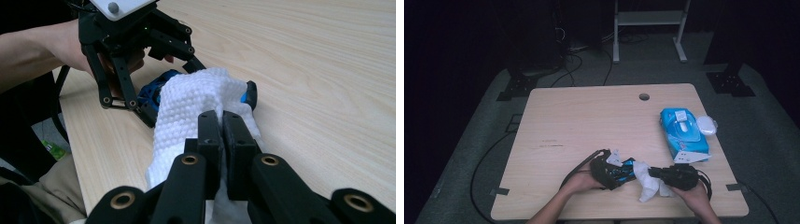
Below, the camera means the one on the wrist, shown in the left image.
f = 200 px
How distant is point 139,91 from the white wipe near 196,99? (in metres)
0.205 meters

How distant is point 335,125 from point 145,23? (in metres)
0.192 meters

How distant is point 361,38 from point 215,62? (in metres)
0.170 meters

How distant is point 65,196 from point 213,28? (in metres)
0.355 meters

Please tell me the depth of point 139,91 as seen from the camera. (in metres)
0.284 meters

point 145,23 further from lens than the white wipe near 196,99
yep

